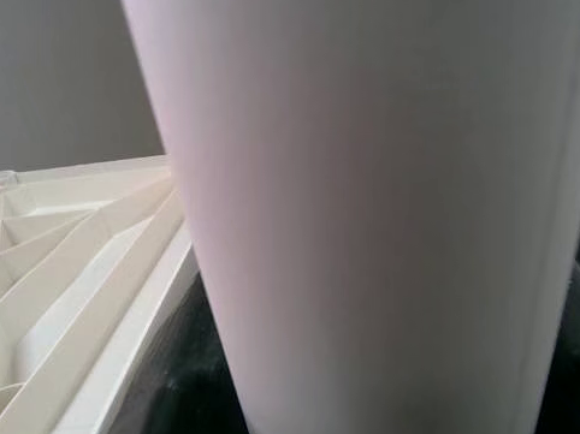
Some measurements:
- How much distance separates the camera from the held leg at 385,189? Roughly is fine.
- Roughly 0.05 m from the viewpoint.
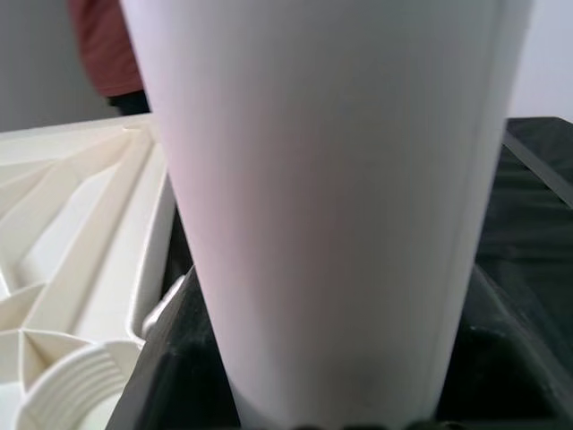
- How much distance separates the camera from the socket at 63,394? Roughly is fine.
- Roughly 0.17 m from the viewpoint.
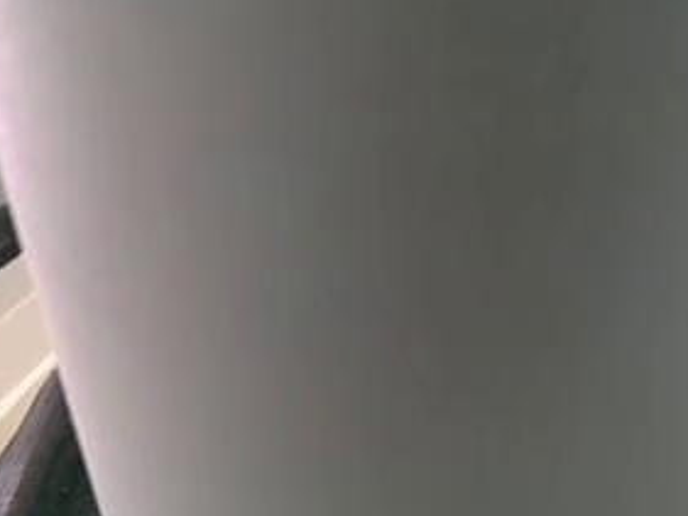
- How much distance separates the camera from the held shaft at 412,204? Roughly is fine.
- Roughly 0.05 m from the viewpoint.
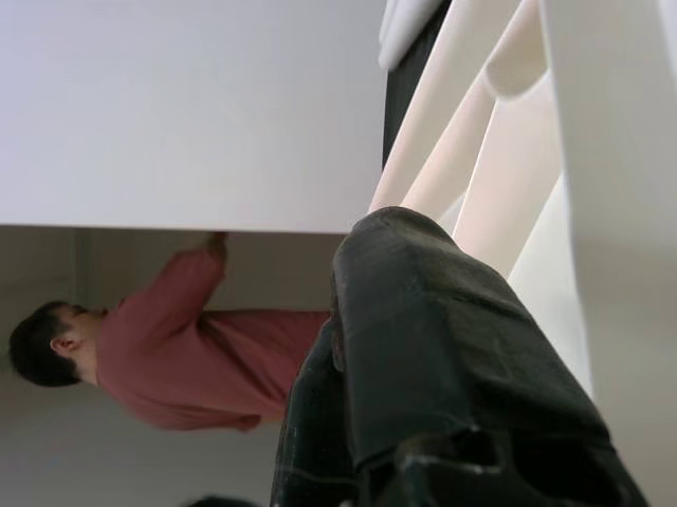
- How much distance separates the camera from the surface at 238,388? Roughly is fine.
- Roughly 1.01 m from the viewpoint.
